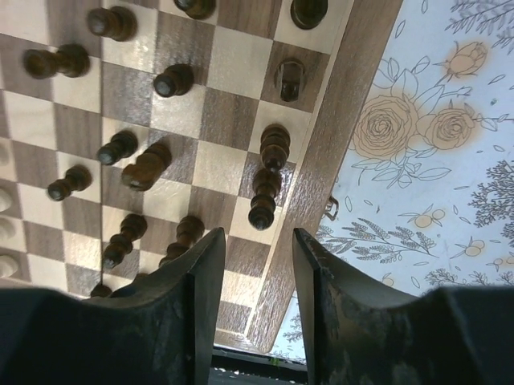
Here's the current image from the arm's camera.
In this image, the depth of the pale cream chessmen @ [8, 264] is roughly 23.6 cm.
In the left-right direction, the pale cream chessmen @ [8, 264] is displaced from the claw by 19.0 cm to the left.
